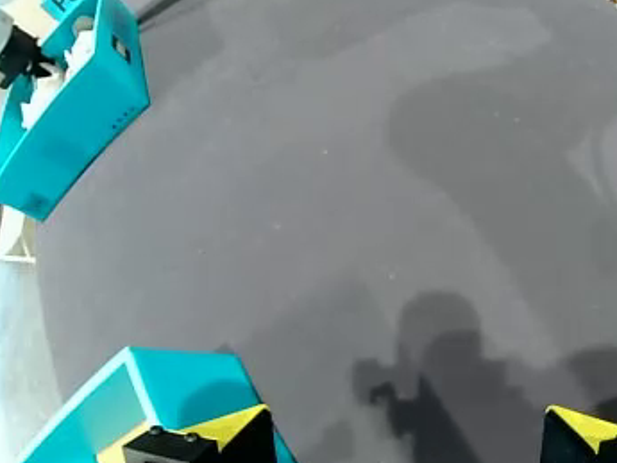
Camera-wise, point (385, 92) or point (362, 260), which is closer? point (362, 260)
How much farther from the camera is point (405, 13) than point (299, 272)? Close to 0.069m.
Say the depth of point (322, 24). I'd estimate 0.466m.
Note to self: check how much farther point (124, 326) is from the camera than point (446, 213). 0.101m behind.
